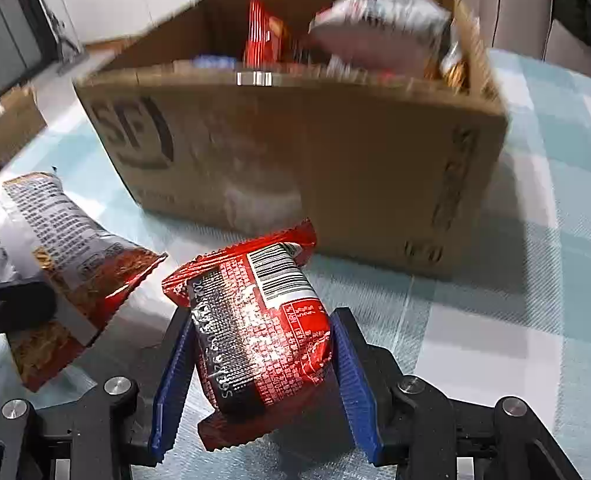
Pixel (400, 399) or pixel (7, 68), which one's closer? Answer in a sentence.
Between pixel (7, 68) and pixel (400, 399), the one that comes first in depth is pixel (400, 399).

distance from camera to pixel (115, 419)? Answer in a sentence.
The camera is separated from pixel (115, 419) by 6 centimeters.

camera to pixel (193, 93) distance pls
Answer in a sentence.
Relative to the camera, pixel (193, 93) sits at a depth of 13 centimeters.

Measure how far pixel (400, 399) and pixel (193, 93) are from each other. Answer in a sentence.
The estimated distance from pixel (193, 93) to pixel (400, 399) is 12 centimeters.

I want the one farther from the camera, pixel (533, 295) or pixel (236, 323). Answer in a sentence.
In this photo, of pixel (533, 295) and pixel (236, 323), the more distant one is pixel (533, 295).

